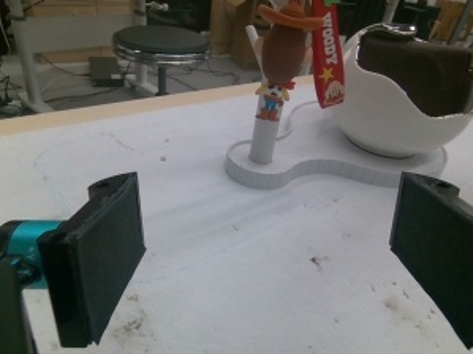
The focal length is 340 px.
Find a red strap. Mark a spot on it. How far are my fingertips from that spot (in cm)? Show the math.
Where the fingertips would meet: pixel (266, 212), depth ≈ 11.4 cm
Red strap: pixel (328, 65), depth ≈ 23.5 cm
Ahead = object depth - fingertip depth = 23.5 - 11.4 = 12.1 cm
Right of the fingertips ≈ 5.3 cm
Down from the fingertips ≈ -9.3 cm
Distance = √(ahead² + right² + down²) = √(12.1² + 5.3² + (-9.3)²) = 16.2 cm
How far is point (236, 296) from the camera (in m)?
0.196
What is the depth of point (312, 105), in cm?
42.3
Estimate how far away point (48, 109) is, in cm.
153.6
